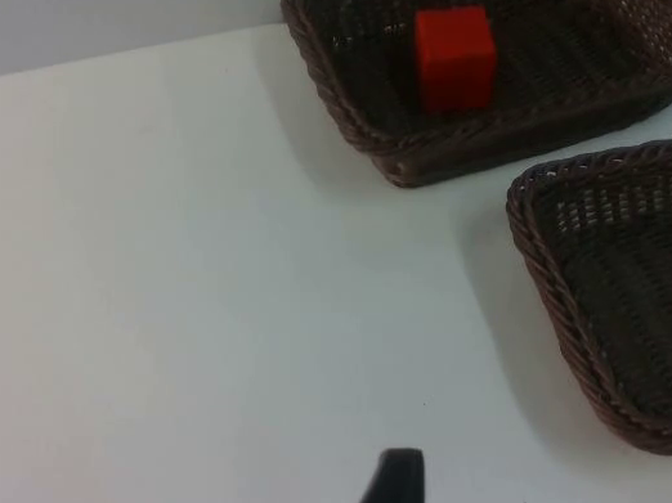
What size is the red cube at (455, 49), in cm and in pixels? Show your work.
Real size ≈ 6.8 cm
Edges: (452, 9), (460, 109)
Size in pixels = √((460 − 452)² + (109 − 9)²) = 100 px
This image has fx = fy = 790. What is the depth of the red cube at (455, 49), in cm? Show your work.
Distance from the camera = focal length × real size ÷ size in pixels = 790 × 6.8 ÷ 100 = 53.7 cm
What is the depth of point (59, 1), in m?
0.569
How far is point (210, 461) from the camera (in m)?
0.439
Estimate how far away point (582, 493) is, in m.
0.436
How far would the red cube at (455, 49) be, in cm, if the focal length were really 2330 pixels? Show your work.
Distance from the camera = focal length × real size ÷ size in pixels = 2330 × 6.8 ÷ 100 = 158.4 cm
